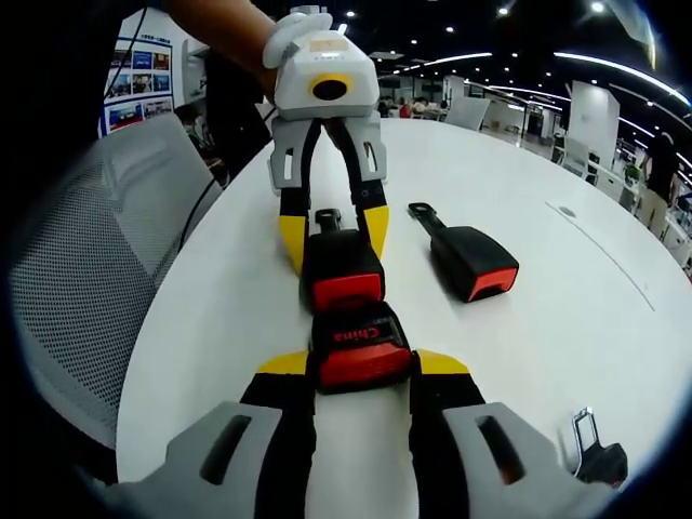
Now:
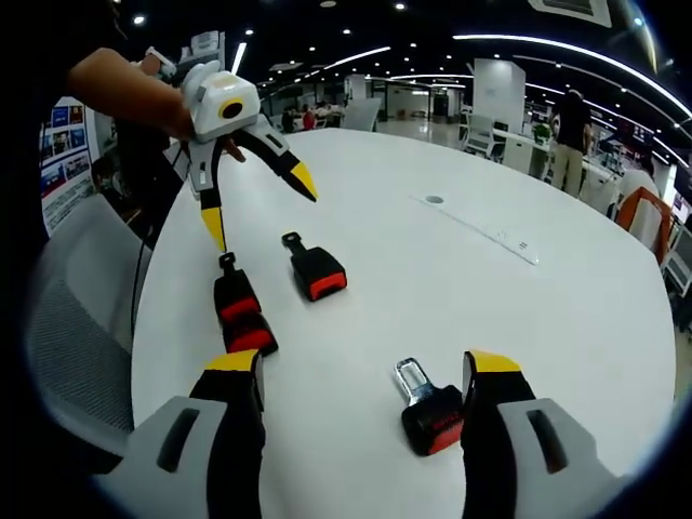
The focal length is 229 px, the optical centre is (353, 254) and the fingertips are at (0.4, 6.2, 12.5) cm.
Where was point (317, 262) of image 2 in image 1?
[481, 247]
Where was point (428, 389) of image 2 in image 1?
out of view
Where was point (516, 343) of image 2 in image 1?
out of view
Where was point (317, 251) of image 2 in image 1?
[471, 231]
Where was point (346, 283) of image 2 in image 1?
[511, 286]
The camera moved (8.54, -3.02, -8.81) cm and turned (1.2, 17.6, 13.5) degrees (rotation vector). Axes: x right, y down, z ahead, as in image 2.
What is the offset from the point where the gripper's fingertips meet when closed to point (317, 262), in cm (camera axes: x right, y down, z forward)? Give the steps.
In image 1: (481, 247)
Lens distortion: too large to triangulate
Estimated depth ≈ 27.1 cm
Right of the camera = (x - centre x) × depth / focal length = (317 - 353) × 27.1 / 229 = -4.3 cm
Down from the camera = (y - centre y) × depth / focal length = (262 - 254) × 27.1 / 229 = 0.9 cm
From the fingertips = (right, down, depth) - fingertips = (-4.3, 0.9, 27.1) - (0.4, 6.2, 12.5) = (-4.7, -5.3, 14.6) cm
Between the fingers? no
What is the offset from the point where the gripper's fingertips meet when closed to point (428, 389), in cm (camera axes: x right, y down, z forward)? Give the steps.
In image 1: out of view, so can't triangulate
Estimated depth ≈ 15.2 cm
Right of the camera ≈ 6.0 cm
Down from the camera ≈ 10.8 cm
From the fingertips = (right, down, depth) - fingertips = (6.0, 10.8, 15.2) - (0.4, 6.2, 12.5) = (5.6, 4.6, 2.7) cm
Between the fingers? no
